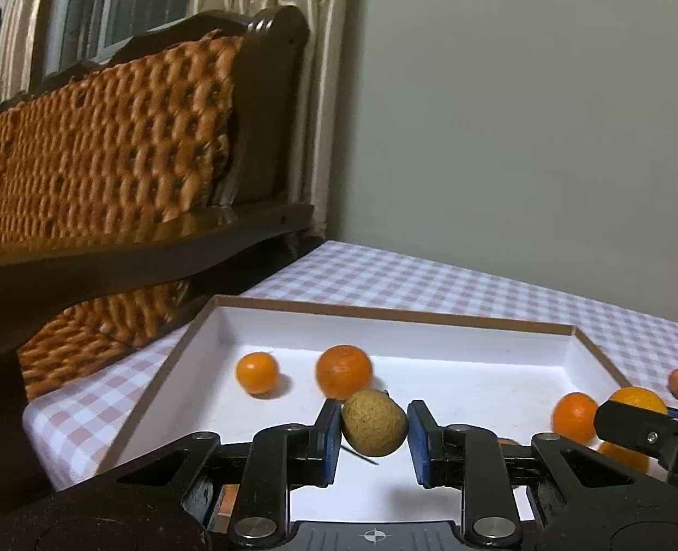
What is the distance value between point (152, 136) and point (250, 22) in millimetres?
242

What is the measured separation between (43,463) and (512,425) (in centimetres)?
36.0

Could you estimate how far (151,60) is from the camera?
620 millimetres

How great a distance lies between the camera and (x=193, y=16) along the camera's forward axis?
2.092 ft

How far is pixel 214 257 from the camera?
467mm

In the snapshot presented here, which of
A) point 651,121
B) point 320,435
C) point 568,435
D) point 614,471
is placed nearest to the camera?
point 614,471

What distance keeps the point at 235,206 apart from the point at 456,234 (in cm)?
34.8

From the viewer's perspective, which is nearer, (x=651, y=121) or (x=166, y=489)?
(x=166, y=489)

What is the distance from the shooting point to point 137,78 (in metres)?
0.63

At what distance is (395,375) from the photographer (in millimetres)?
320

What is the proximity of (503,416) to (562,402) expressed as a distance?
46 mm

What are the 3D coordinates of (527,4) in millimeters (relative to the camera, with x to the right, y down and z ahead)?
(281, -438, 487)

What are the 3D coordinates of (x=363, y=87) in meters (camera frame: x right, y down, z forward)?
(0.036, -0.326, 0.650)

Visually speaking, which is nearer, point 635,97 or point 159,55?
point 635,97

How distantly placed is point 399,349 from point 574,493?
0.28 m

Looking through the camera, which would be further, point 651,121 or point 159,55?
point 159,55

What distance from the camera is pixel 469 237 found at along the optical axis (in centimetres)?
63.7

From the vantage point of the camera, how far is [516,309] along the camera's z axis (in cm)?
47.7

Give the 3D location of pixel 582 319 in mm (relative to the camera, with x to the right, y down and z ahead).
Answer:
(314, 53, 458)

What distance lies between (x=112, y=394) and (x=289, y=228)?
15.00 inches

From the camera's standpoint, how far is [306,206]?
634mm

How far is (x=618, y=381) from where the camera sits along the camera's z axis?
25.5 cm

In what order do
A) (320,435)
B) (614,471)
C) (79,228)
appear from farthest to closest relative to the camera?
(79,228) > (320,435) > (614,471)
